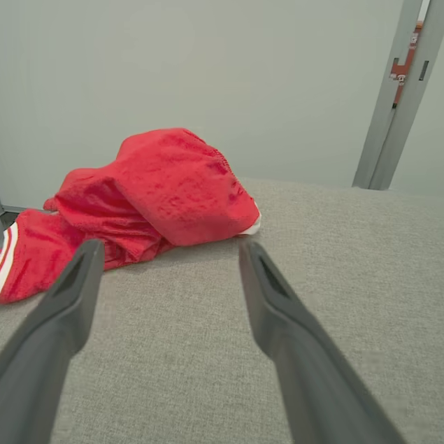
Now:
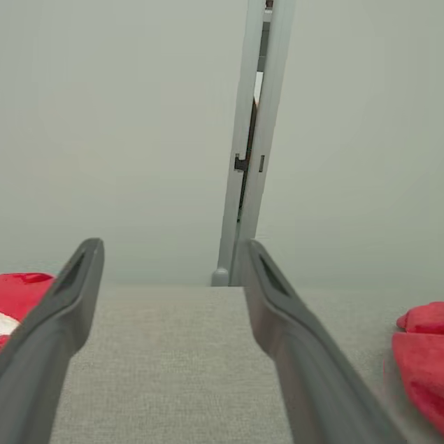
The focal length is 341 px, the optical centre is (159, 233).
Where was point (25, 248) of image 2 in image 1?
hidden
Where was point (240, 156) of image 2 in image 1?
[400, 61]
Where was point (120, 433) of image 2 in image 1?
[275, 260]
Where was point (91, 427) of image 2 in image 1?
hidden
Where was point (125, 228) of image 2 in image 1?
[262, 136]
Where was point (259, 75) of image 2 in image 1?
out of view
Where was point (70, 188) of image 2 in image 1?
[213, 94]
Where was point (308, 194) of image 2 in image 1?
out of view
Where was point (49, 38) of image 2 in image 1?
out of view
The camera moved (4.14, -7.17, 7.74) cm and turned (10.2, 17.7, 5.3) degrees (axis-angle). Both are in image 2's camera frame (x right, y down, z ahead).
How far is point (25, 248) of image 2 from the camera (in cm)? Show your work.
Same point in image 1: hidden, so can't triangulate
Depth ≈ 73.0 cm
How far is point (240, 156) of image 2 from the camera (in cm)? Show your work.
Same point in image 1: (400, 61)
Lens distortion: too large to triangulate
Depth ≈ 68.7 cm
